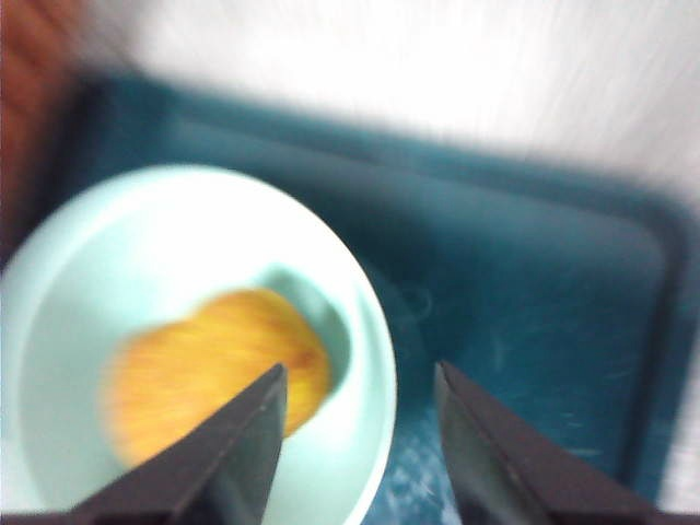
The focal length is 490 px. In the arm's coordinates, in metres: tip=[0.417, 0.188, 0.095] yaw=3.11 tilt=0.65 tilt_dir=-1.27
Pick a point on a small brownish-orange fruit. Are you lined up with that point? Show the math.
Small brownish-orange fruit: pixel (178, 371)
Where the gripper would land if lowered straight down: (374, 379)
Offset right in the image: about -0.060 m
Offset up in the image: about 0.002 m
Image right, in the arm's axes = (cos(yaw), sin(yaw)) = (cos(3.11), sin(3.11)) = (-1.000, 0.032)
Image up, in the arm's axes = (-sin(yaw), cos(yaw)) = (-0.032, -1.000)
Move = offset right * image right + offset up * image up = -0.060 * (-1.000, 0.032) + 0.002 * (-0.032, -1.000) = (0.060, -0.004) m
Target = tip + move = (0.417, 0.188) + (0.060, -0.004) = (0.477, 0.184) m
Length of the move = sqrt(0.060^2 + (-0.004)^2) = 0.060 m
Lined up (within 0.02 m)? 0.060 >= 0.02, so no
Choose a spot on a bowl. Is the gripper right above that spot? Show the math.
Bowl: pixel (159, 240)
Where the gripper would land if lowered straight down: (374, 379)
Offset right in the image: about -0.073 m
Offset up in the image: about 0.045 m
Image right, in the arm's axes = (cos(yaw), sin(yaw)) = (cos(3.11), sin(3.11)) = (-1.000, 0.032)
Image up, in the arm's axes = (-sin(yaw), cos(yaw)) = (-0.032, -1.000)
Move = offset right * image right + offset up * image up = -0.073 * (-1.000, 0.032) + 0.045 * (-0.032, -1.000) = (0.072, -0.047) m
Target = tip + move = (0.417, 0.188) + (0.072, -0.047) = (0.489, 0.141) m
Length of the move = sqrt(0.072^2 + (-0.047)^2) = 0.086 m
Lined up (within 0.02 m)? 0.086 >= 0.02, so no
